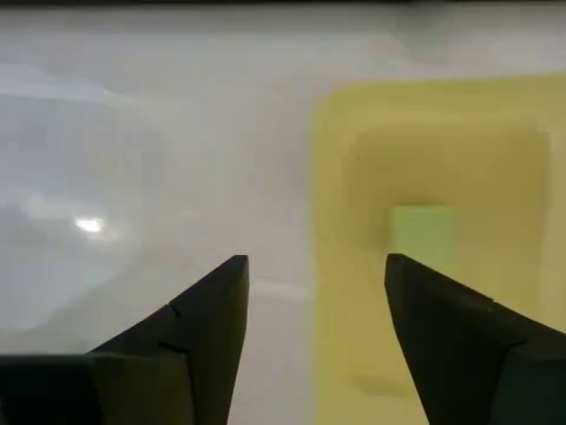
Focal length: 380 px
Operator: Along the viewing direction, how far away is pixel (250, 111), in cm?
Robot: 25 centimeters
Operator: Which object, pixel (339, 331) or pixel (74, 142), has more distance to the camera?
Robot: pixel (74, 142)
Operator: Give me the depth of pixel (78, 318). (Unit: cm)
Robot: 30 centimeters
Operator: Is the gap between the camera and pixel (178, 321) smaller than 12 centimeters?
Robot: yes
Operator: How far off is pixel (287, 207) from whoever took this picture, in cm?
Robot: 25 centimeters
Operator: What's the distance from my viewpoint to pixel (382, 170), in cm?
Robot: 23 centimeters
